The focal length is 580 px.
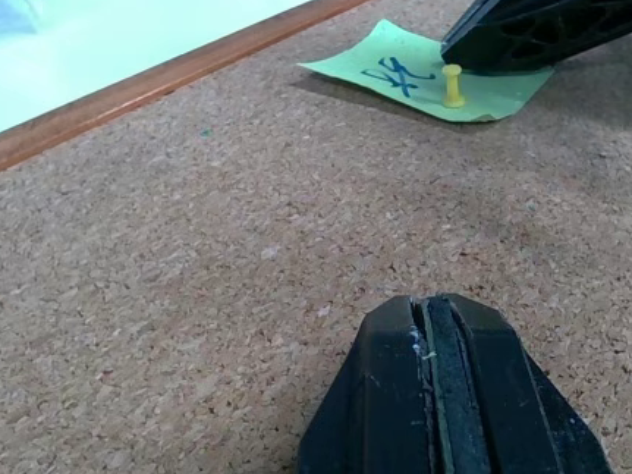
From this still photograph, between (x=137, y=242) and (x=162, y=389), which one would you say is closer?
(x=162, y=389)

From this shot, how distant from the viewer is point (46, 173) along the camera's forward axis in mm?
182

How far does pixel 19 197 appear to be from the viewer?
17.4cm

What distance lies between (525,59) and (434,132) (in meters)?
0.04

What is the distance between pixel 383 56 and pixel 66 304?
0.475 feet

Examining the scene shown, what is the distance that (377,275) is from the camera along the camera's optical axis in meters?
0.13

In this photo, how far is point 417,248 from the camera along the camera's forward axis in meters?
0.14

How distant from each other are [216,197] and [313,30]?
12.1 cm

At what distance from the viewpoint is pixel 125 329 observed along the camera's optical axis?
129 mm

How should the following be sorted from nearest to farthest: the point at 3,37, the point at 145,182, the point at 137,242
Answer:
1. the point at 137,242
2. the point at 145,182
3. the point at 3,37

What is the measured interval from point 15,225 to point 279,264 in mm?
77

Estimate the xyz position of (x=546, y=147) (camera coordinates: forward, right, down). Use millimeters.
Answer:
(166, 68, -26)

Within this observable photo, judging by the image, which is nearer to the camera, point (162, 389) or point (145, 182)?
point (162, 389)

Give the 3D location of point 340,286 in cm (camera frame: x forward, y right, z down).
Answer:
(13.1, 0.6, 1.1)

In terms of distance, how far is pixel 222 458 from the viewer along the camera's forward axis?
0.335 ft

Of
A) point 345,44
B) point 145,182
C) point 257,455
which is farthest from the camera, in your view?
point 345,44

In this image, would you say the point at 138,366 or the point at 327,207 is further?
the point at 327,207

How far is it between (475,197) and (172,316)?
0.08 m

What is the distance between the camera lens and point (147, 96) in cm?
21.3

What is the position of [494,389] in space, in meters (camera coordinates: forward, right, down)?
(0.066, 0.021, 0.018)

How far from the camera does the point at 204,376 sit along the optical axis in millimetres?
116

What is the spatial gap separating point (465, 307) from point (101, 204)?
0.12 m

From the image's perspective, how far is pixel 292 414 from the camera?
10.7cm
